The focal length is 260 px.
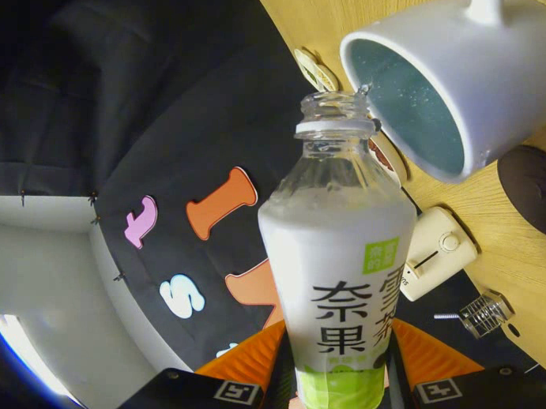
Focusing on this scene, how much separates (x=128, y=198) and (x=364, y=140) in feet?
4.335

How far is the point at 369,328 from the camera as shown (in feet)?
0.284

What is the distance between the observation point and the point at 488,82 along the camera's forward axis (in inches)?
2.08

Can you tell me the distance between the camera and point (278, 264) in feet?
0.301

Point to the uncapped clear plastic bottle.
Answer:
(337, 249)

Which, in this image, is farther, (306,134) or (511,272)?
(511,272)

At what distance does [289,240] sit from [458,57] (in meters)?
0.090

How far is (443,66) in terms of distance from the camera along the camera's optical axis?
56 mm

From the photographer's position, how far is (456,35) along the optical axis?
53 mm

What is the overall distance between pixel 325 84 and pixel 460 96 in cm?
50.0

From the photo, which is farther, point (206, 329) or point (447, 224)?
point (206, 329)

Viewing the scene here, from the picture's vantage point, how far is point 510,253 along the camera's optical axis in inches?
10.42

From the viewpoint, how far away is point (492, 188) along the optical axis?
23.1 centimetres

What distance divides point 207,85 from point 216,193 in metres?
0.533

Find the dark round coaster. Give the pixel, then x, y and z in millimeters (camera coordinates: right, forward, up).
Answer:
(544, 191), at (235, 134, 17)

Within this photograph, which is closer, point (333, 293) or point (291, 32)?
point (333, 293)

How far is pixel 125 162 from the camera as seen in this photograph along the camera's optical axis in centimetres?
117.6

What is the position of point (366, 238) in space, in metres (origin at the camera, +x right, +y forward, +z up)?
(0.027, 0.073, -0.012)

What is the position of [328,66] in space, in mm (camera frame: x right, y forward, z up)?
(90, 440, 316)
